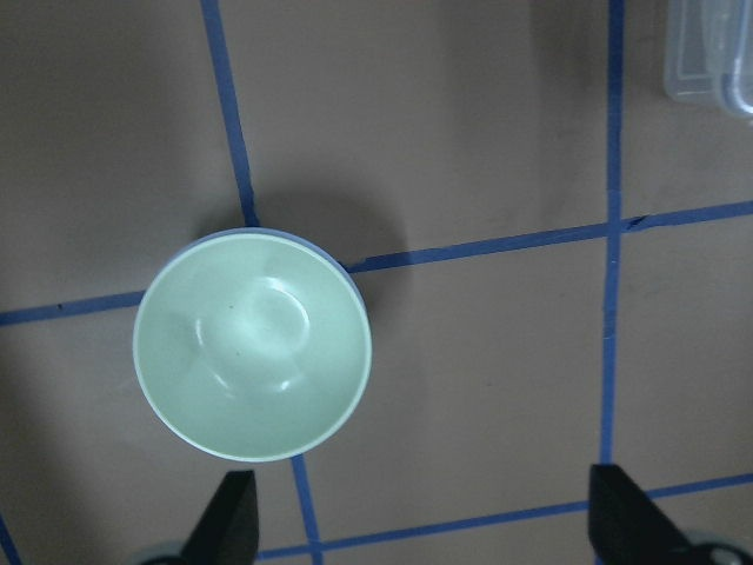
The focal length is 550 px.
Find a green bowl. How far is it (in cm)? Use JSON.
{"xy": [252, 334], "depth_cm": 37.2}
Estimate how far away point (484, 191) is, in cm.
36.5
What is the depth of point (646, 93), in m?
0.351
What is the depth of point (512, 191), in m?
0.366
